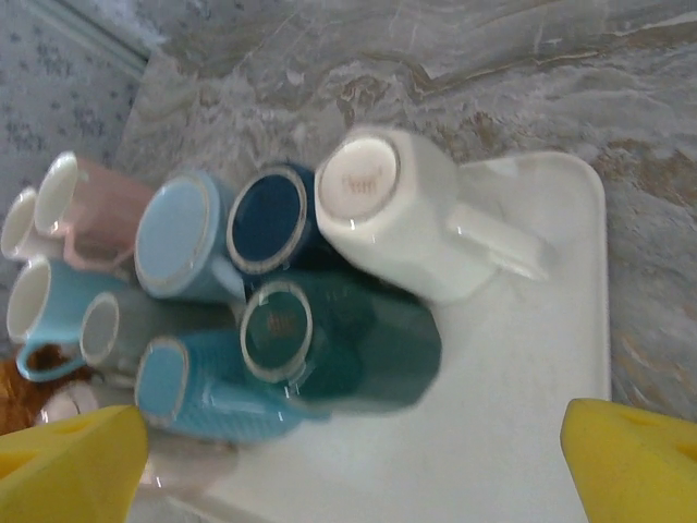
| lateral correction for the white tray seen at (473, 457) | right |
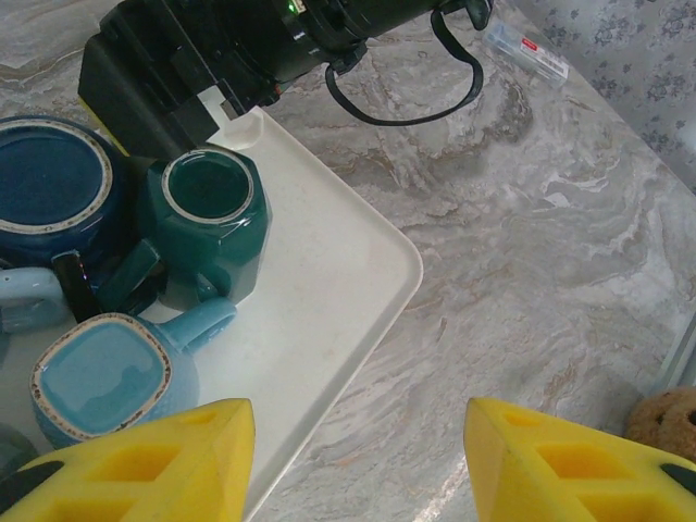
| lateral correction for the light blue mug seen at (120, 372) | left |
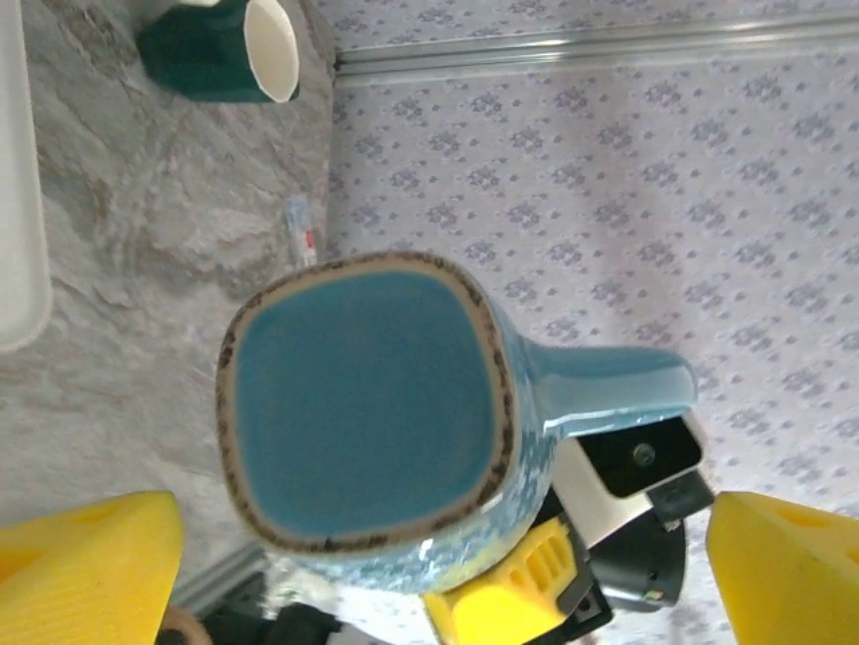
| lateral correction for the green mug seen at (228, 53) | left |
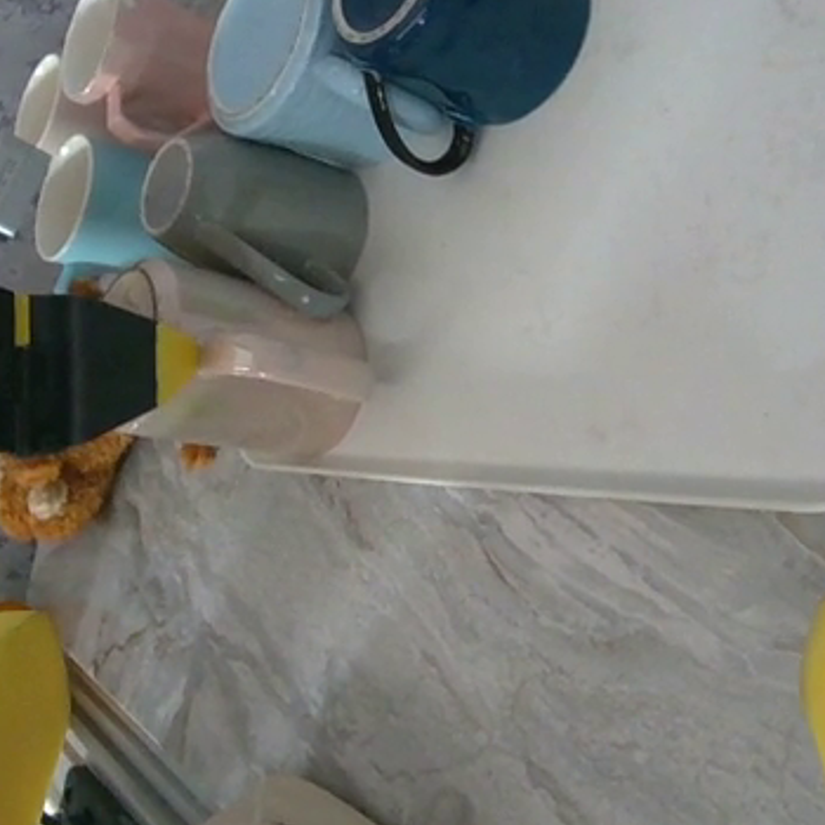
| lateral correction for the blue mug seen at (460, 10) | right |
